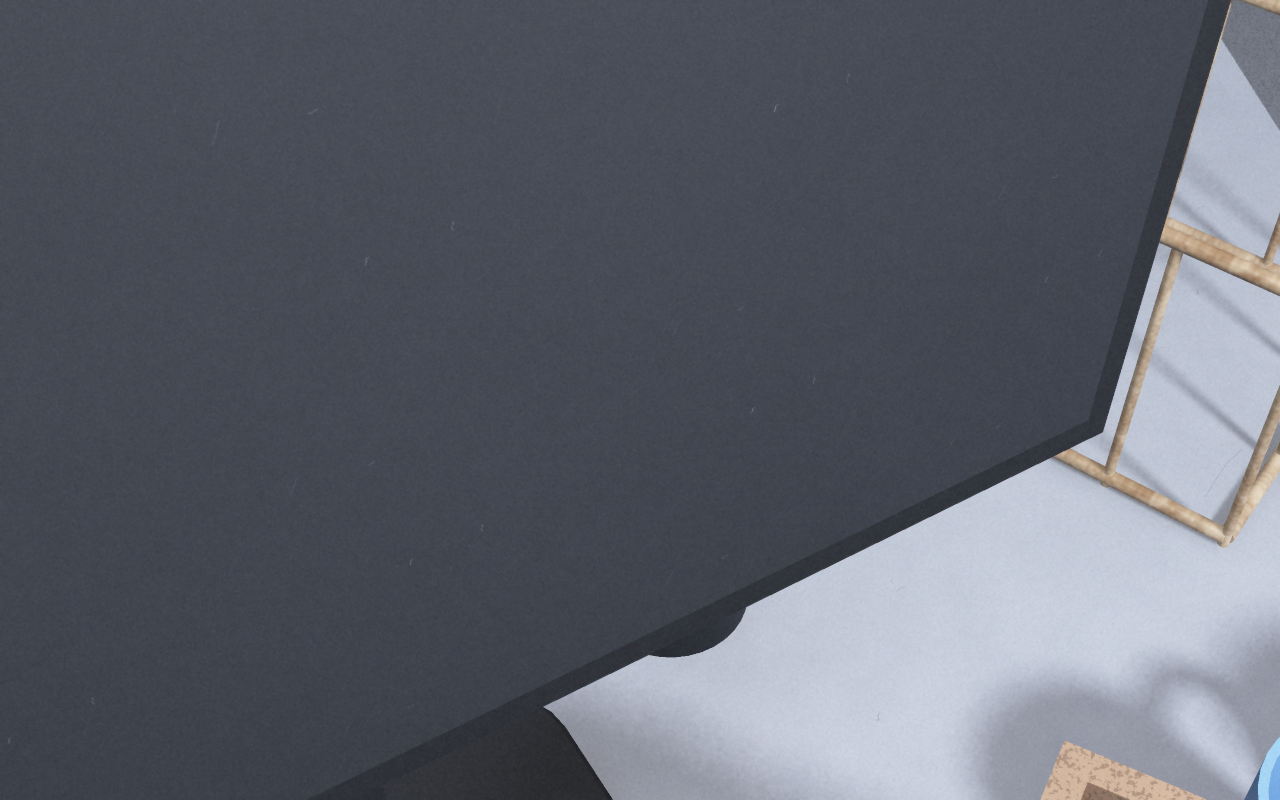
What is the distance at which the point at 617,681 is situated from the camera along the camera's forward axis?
0.64 meters

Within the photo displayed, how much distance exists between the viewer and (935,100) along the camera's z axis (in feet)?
1.28

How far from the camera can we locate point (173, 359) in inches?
12.68

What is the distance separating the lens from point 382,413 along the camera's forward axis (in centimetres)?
36.2

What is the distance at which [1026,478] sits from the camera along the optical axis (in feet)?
2.32

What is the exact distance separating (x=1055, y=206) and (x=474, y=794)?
0.29 metres

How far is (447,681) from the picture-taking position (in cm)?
43.9

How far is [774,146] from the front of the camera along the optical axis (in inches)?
14.63

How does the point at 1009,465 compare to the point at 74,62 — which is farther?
the point at 1009,465

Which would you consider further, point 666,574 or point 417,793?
point 417,793

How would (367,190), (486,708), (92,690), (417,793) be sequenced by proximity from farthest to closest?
(417,793) → (486,708) → (92,690) → (367,190)

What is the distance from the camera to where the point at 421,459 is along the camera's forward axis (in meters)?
0.38

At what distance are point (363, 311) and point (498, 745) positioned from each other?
30.1 cm

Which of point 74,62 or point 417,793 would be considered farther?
point 417,793

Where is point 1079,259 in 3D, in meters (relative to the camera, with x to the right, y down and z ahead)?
(0.117, -0.037, 0.466)

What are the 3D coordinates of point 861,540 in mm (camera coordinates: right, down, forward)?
(64, 40, 505)

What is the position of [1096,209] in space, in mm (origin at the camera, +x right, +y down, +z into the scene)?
(118, -49, 454)

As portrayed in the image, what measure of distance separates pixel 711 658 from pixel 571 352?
0.952ft

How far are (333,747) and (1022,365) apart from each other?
0.695 feet

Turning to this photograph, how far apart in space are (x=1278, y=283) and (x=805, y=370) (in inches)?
9.42

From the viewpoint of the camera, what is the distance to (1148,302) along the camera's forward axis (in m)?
0.78

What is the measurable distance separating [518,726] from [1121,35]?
0.32m

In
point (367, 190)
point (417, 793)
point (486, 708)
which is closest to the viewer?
point (367, 190)
